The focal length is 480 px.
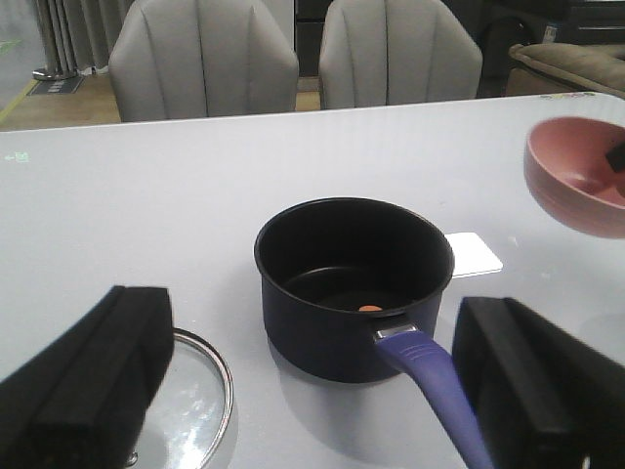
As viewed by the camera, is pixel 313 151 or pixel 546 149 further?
pixel 313 151

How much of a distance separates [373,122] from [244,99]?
0.568m

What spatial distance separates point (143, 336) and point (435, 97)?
57.04 inches

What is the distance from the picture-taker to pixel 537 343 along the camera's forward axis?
86 mm

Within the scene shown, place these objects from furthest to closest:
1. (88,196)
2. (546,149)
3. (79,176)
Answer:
1. (79,176)
2. (88,196)
3. (546,149)

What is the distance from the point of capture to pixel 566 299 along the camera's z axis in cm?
48.3

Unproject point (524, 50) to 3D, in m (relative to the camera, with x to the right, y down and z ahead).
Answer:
(0.802, -0.616, 1.830)

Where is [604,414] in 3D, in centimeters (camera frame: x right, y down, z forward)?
(4.2, 2.9, 6.9)

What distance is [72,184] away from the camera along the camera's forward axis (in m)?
0.676

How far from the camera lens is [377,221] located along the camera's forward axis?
1.558 feet

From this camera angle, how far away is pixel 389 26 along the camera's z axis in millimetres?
1403

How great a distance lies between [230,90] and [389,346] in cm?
115.4

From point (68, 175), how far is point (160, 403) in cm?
44.5

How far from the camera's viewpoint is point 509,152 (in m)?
0.802

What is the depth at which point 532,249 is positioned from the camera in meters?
0.559

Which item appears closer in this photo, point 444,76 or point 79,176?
point 79,176

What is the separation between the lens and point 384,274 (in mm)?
493

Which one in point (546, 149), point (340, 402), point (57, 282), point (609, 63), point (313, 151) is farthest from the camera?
point (609, 63)

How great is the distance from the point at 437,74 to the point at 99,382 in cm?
145.9

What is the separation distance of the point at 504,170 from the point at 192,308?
0.521 metres

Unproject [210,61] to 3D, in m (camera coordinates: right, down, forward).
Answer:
(-0.286, -0.421, 1.337)

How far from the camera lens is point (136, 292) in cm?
10.0

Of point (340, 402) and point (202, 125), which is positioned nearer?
point (340, 402)
